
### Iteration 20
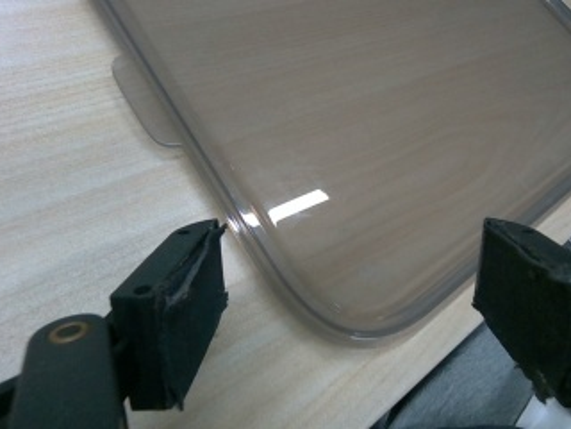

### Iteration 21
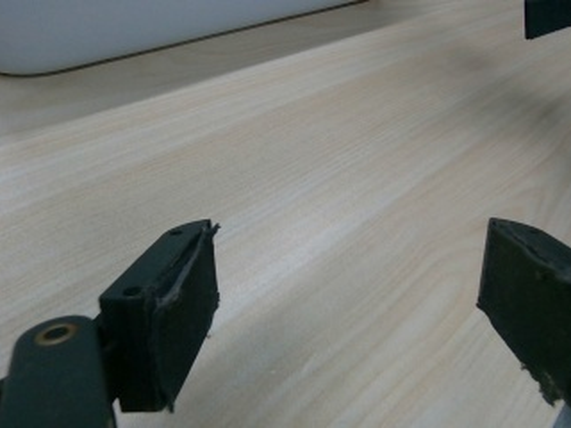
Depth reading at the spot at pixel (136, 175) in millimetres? Roughly 173 millimeters.
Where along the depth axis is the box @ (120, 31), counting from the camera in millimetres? Roughly 192 millimeters.
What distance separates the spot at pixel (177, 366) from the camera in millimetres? Roughly 76 millimeters.
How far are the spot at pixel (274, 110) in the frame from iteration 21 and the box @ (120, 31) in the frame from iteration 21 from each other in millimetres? Roughly 82 millimeters.
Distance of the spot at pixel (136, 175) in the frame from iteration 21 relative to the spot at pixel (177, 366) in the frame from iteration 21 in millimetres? Roughly 116 millimeters.
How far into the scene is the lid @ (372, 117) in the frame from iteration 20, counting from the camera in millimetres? Roughly 179 millimeters.
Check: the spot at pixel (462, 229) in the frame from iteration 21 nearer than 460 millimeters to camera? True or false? True.
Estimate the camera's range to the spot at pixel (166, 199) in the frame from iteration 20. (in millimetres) Roughly 135 millimeters.
